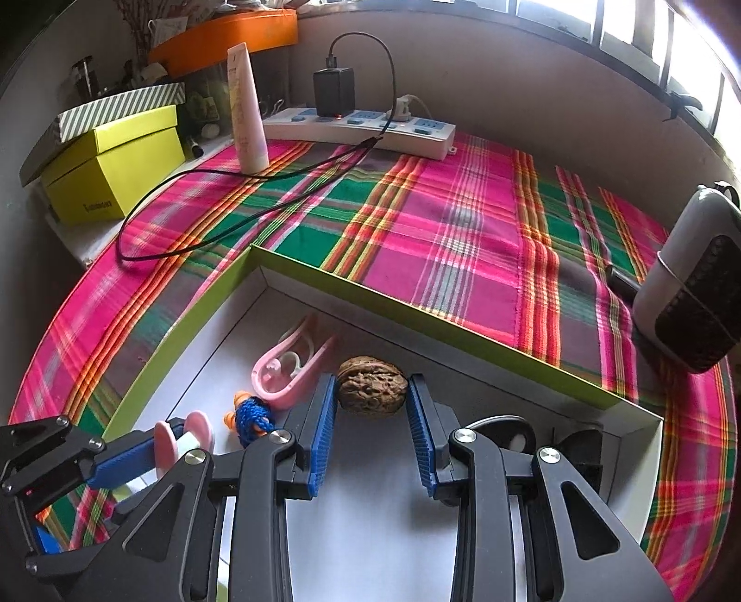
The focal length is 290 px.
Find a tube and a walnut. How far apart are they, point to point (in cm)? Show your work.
Tube: pixel (250, 143), depth ≈ 23.3 cm
Walnut: pixel (371, 385), depth ≈ 10.7 cm
Gap across the image ≈ 23.0 cm
Depth gap = 23.3 − 10.7 = 12.6 cm
Distance = √(gap across the image² + depth gap²) = √(23.0² + 12.6²) = 26.2 cm
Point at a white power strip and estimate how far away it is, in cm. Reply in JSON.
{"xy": [417, 136], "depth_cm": 25.8}
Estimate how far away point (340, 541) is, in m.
0.09
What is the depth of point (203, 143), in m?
0.35
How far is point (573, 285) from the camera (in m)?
0.17
